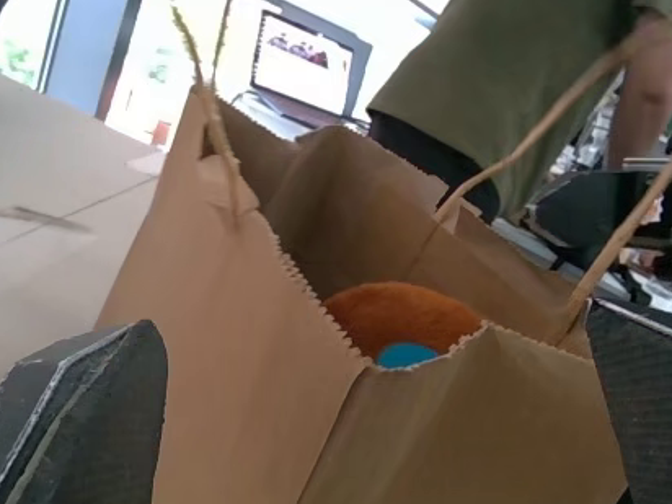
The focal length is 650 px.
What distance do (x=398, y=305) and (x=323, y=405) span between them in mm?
104

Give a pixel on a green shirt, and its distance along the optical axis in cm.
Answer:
[553,31], 95.3 cm

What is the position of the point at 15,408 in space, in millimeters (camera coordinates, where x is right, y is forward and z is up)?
(-33, 64, -16)

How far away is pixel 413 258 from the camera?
295mm

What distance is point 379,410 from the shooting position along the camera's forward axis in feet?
0.380

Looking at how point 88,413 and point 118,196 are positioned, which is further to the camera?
point 118,196

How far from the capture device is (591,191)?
237 millimetres

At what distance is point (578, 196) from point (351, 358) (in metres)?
0.153

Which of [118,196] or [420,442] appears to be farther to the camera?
[118,196]

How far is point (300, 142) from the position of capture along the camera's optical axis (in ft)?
1.046

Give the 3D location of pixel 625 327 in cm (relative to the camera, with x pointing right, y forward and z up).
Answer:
(4.0, 9.1, -1.0)

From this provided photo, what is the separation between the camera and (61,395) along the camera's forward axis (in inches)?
2.60

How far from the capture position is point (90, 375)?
0.234 ft

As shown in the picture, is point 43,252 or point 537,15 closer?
point 43,252

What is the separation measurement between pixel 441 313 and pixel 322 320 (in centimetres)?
10.1

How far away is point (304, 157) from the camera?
317 millimetres

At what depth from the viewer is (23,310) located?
0.336 m
